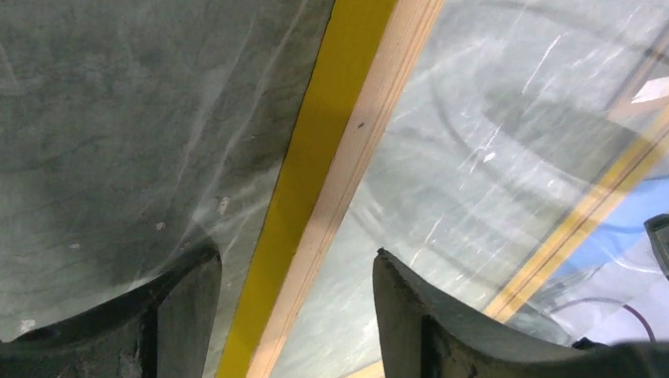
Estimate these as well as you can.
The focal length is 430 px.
distance the spot at pixel 477,247 to the spot at pixel 154,149 (mm) ... 256
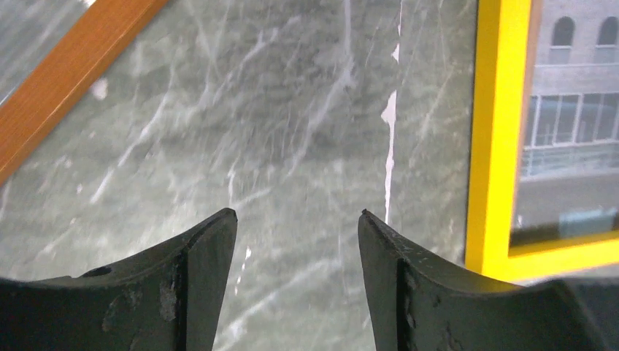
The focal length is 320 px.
distance the spot at pixel 28,288 to the spot at pixel 67,129 (mm) ... 176
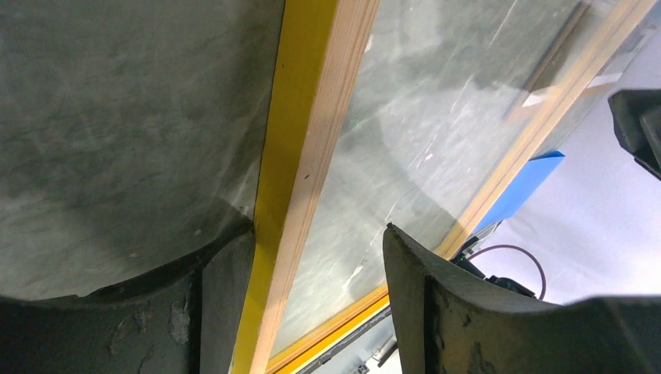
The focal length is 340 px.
distance the spot at pixel 567,225 to the spot at pixel 602,248 (mm) ... 76
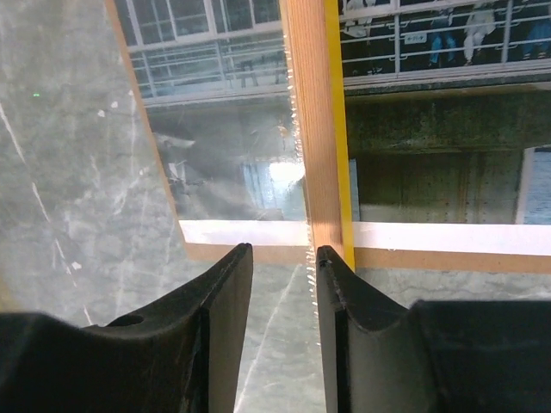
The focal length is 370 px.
distance the spot at pixel 21,293 to the spot at pixel 195,25 (mm) ... 269
